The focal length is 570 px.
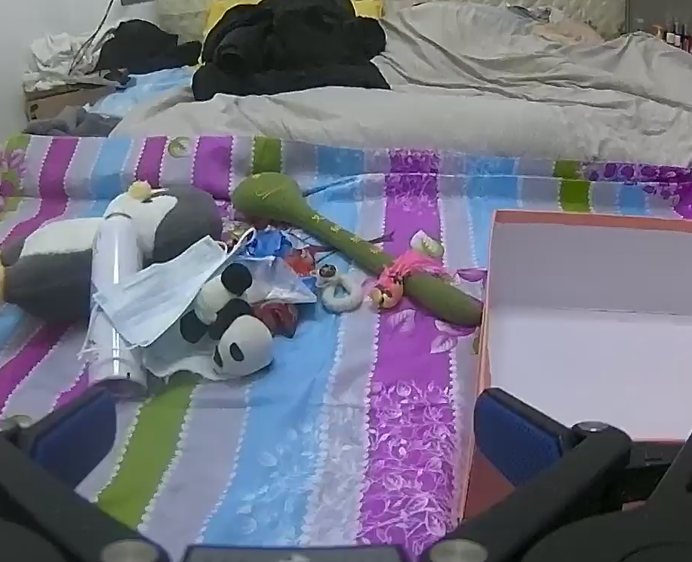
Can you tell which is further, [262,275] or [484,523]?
[262,275]

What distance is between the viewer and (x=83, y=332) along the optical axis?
0.617 metres

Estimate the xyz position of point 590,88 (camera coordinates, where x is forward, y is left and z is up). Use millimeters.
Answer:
(1004, -498, 378)

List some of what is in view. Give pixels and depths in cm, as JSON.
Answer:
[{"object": "long green soft toy", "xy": [348, 247], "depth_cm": 69.7}, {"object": "white spray can", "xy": [118, 363], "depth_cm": 50.5}, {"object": "open orange box", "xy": [662, 366], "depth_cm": 49.3}, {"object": "small panda plush", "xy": [235, 330], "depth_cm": 52.6}, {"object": "blue face mask", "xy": [167, 296], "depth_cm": 56.5}]

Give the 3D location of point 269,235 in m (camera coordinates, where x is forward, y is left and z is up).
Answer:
(0.650, 0.089, 0.053)

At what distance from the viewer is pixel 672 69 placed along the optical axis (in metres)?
1.098

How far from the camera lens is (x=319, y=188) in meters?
0.846

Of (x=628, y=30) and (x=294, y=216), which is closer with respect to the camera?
(x=294, y=216)

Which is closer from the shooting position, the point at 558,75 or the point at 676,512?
the point at 676,512

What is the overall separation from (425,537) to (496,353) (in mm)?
227

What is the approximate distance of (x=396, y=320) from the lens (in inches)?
23.61

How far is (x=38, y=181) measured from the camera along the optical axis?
0.930m

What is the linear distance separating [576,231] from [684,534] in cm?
52.2

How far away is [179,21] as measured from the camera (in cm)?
197.1

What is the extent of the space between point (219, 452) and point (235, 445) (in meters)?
0.015

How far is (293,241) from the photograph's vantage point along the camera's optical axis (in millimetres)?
746

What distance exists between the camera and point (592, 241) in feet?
1.772

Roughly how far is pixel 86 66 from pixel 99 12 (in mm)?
396
